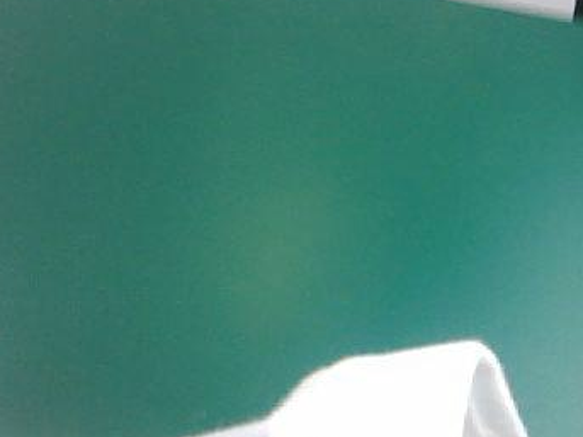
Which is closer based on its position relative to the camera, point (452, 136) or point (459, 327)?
point (459, 327)

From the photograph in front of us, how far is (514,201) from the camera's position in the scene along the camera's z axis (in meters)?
0.62

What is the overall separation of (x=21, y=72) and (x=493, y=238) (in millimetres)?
496

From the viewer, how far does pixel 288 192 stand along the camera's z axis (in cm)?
67.5

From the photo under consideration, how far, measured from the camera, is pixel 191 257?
0.65 m

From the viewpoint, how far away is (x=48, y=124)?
78.6 cm

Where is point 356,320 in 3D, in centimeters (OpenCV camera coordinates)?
(4.5, 7.2, 58.7)

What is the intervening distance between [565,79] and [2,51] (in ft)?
1.79

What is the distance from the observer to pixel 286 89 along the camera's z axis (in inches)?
29.63

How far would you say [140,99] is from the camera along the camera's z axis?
78.2 centimetres

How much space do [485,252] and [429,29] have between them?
0.851 ft

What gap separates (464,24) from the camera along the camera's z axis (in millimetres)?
760

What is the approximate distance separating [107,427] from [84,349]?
6.9 centimetres

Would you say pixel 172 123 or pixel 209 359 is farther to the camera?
pixel 172 123

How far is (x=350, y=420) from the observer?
0.352ft

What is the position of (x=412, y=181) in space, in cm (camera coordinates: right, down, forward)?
(9.5, -3.0, 65.6)

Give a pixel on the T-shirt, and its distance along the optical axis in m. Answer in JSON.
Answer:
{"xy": [386, 420], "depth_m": 0.107}

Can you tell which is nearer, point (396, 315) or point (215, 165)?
point (396, 315)
